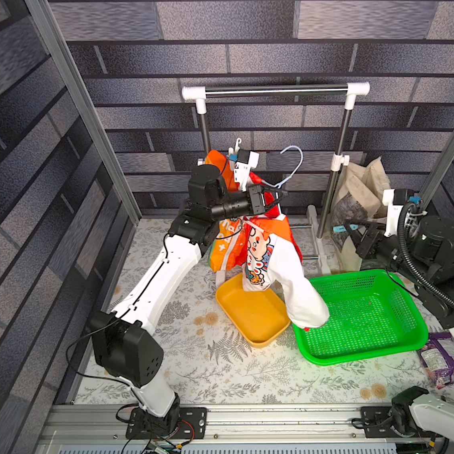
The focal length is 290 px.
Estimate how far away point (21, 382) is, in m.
0.673
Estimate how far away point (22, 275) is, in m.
0.673
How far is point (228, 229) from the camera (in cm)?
78.3
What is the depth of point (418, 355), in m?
0.859
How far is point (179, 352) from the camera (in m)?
0.876
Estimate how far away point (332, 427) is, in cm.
75.5
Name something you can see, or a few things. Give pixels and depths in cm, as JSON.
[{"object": "aluminium base rail", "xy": [328, 441], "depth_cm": 74.7}, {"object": "purple plastic packet", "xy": [437, 358], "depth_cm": 81.8}]
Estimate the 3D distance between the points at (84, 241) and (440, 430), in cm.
104.5
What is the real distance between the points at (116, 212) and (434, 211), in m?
1.242
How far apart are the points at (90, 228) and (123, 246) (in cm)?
25.0
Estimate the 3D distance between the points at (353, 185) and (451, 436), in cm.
70.6
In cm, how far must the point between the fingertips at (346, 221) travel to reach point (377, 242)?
10.4
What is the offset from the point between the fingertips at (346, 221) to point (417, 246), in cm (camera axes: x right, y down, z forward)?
6.7, 5.2, -16.6
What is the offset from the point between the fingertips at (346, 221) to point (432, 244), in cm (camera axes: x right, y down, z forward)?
7.8, 4.9, -18.8
